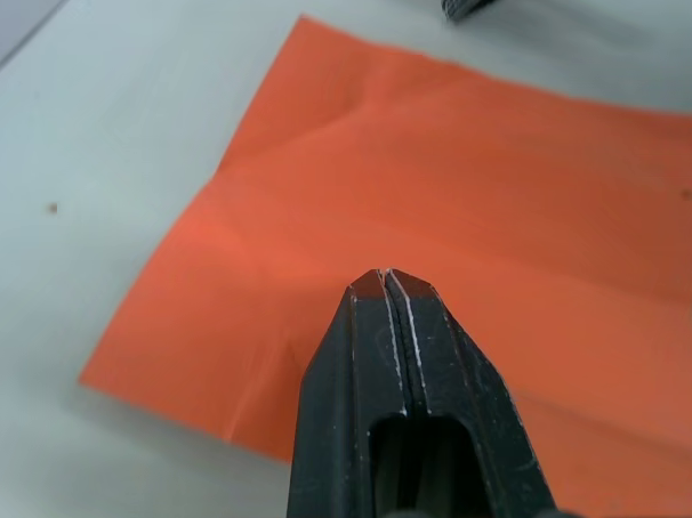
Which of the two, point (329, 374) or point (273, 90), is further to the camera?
point (273, 90)

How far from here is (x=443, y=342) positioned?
6.6 centimetres

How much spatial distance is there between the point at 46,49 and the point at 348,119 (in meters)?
0.126

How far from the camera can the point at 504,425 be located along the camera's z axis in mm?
58

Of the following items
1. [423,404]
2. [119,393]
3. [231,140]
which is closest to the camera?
[423,404]

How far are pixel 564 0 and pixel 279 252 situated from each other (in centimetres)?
15.2

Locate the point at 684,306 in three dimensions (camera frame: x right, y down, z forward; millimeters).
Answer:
(91, 13, 118)

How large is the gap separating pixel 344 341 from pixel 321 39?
0.134 metres

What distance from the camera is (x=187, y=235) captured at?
120mm

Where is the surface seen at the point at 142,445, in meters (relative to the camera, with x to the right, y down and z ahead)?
(-0.045, 0.041, 0.099)

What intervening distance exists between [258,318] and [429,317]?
4.4 centimetres

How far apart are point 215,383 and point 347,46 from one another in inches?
4.91

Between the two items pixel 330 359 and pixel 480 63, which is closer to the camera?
pixel 330 359

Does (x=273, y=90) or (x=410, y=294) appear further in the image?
(x=273, y=90)

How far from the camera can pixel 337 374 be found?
0.063 meters

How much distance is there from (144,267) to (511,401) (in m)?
0.096

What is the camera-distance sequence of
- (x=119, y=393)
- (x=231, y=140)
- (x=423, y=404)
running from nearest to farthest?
(x=423, y=404) → (x=119, y=393) → (x=231, y=140)

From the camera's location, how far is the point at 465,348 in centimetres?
6.6

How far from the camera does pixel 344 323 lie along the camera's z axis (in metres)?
0.071

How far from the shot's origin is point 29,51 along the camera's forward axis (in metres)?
0.172

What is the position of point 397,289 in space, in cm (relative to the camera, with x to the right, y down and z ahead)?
(0.9, 0.5, 7.6)

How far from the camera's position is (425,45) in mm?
161

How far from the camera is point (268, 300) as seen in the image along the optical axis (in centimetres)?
9.8
